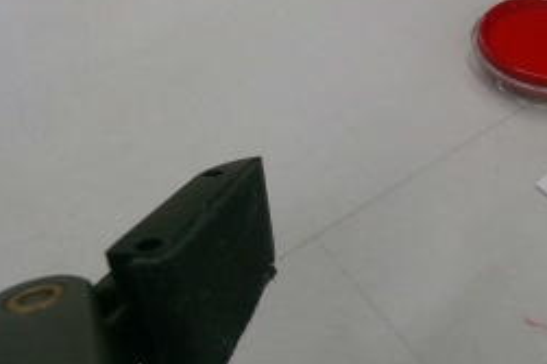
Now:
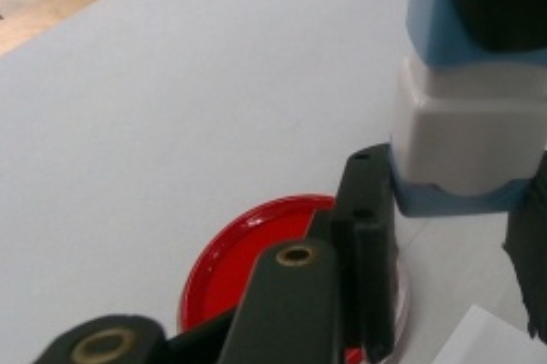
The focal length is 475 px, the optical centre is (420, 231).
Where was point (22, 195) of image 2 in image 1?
out of view
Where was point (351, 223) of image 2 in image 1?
on the gripper
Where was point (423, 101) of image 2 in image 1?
out of view
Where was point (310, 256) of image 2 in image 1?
on the gripper
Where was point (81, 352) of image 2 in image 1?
on the gripper
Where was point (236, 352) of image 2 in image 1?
on the gripper
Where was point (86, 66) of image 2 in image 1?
out of view
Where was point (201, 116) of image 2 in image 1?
out of view
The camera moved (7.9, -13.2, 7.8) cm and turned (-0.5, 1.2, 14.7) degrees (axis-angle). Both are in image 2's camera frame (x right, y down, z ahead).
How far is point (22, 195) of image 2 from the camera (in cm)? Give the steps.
In image 1: out of view, so can't triangulate
Depth by eye ≈ 22.0 cm
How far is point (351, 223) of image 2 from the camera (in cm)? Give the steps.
In image 1: it moves with the camera, so can't triangulate
Depth by eye ≈ 8.2 cm
